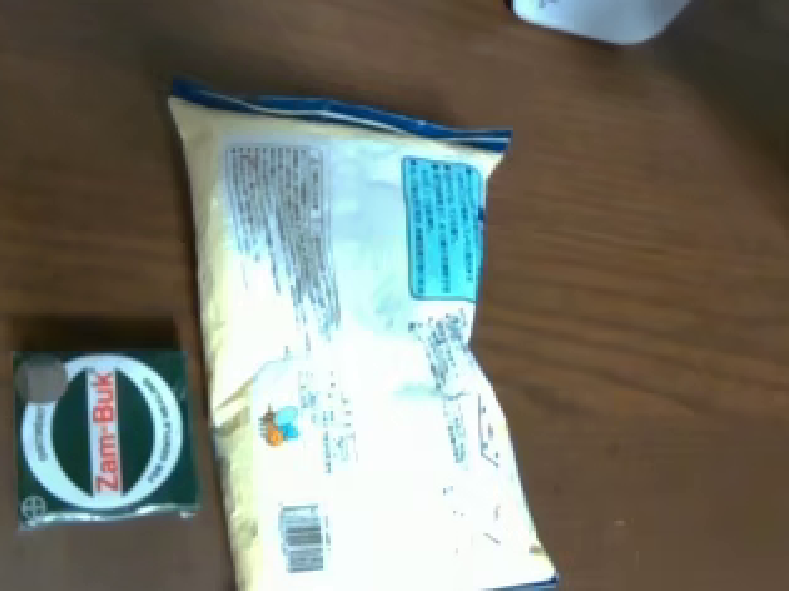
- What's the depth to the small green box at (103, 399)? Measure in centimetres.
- It's about 29.5 cm away.
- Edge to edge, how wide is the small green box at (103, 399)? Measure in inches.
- It measures about 2.3 in.
